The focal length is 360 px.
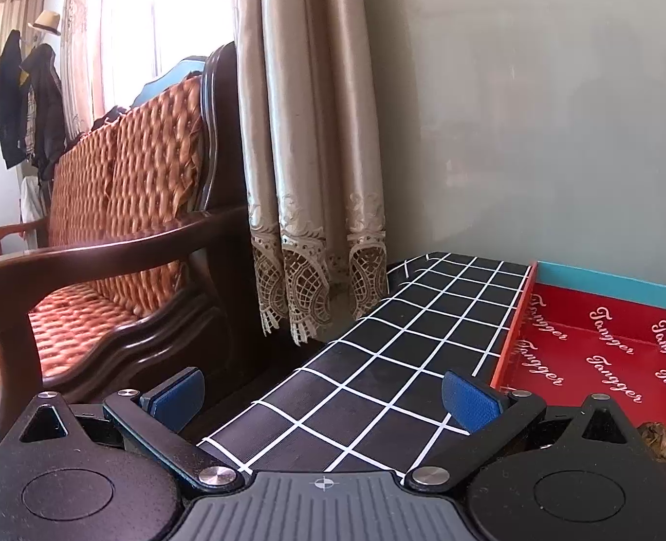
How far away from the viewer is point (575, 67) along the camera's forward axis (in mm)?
346

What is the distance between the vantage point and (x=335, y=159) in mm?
521

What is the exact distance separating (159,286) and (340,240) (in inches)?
14.83

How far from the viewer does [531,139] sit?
1.382ft

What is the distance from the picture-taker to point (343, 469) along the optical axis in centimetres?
17.5

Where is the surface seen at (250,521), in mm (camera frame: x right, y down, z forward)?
(-13, 40, 47)

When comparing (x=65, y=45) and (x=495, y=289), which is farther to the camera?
(x=65, y=45)

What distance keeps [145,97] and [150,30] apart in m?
0.470

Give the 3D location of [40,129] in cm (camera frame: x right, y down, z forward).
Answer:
(-145.7, -73.2, 128.3)

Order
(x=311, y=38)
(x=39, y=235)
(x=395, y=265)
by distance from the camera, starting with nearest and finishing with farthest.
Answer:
(x=311, y=38), (x=395, y=265), (x=39, y=235)

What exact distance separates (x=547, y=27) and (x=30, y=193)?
2.235 metres

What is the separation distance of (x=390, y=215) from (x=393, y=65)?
0.248 metres

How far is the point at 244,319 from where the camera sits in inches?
25.03

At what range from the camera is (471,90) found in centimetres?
44.8

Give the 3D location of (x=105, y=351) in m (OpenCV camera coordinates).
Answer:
(-0.359, 0.126, 0.484)

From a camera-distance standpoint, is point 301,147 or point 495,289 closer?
point 495,289

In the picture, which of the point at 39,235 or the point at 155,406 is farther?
the point at 39,235

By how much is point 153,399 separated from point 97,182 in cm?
110.1

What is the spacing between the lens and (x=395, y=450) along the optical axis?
0.186 meters

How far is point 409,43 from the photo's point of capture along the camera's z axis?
0.473m

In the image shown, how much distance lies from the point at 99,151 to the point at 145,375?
80.2 cm

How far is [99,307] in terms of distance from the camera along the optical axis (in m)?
0.804

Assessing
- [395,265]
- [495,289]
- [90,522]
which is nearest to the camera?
[90,522]
